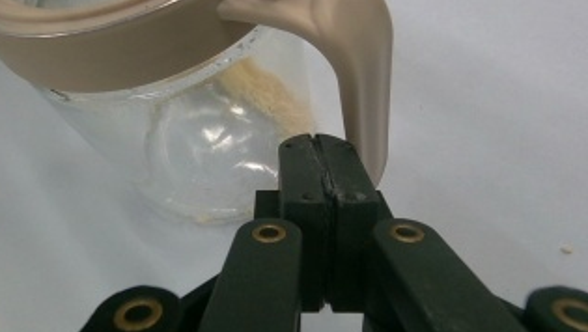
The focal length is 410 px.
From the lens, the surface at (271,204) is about 8.8 centimeters away.
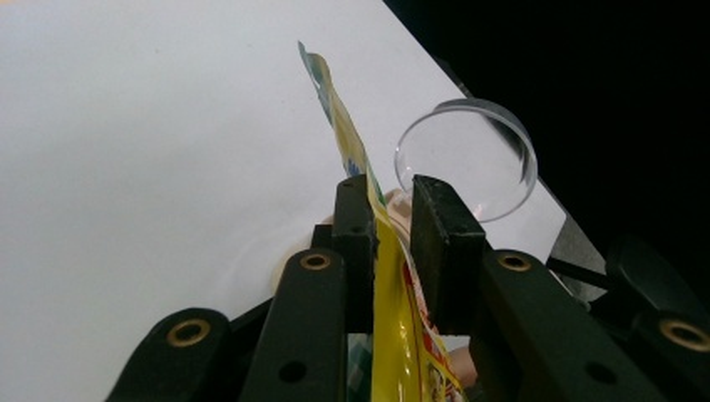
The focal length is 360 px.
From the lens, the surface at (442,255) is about 7.9 centimeters away.
